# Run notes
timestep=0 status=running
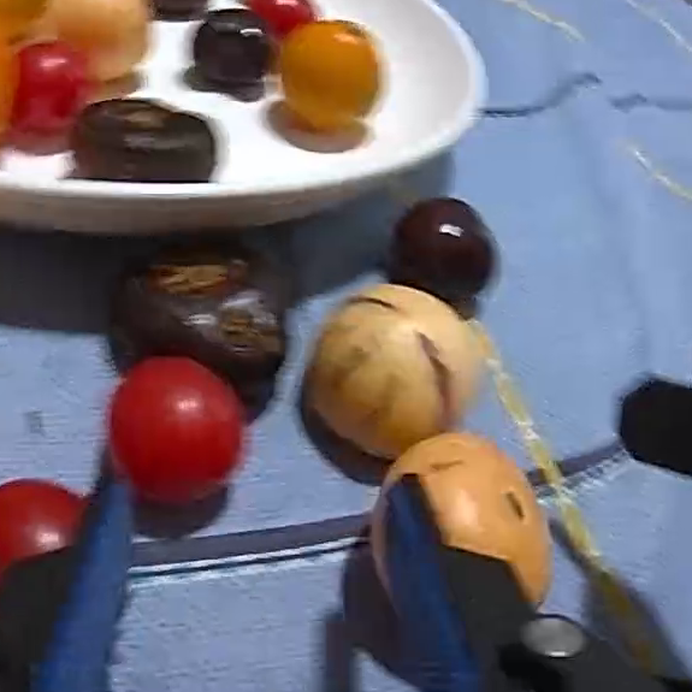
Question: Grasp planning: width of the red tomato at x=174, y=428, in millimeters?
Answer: 28 millimeters

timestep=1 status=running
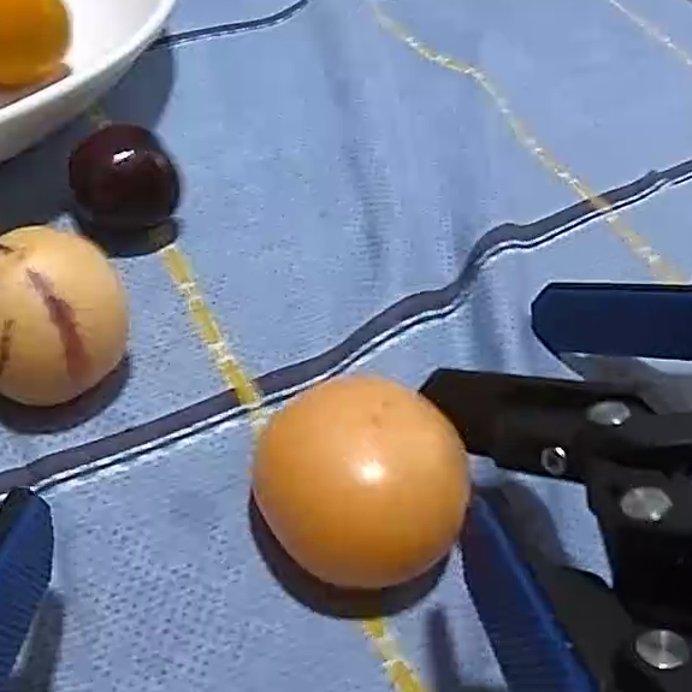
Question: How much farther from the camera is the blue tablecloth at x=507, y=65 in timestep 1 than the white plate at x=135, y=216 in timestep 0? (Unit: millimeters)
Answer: 119 millimeters

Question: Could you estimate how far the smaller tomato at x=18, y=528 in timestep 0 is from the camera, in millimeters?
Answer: 120 millimeters

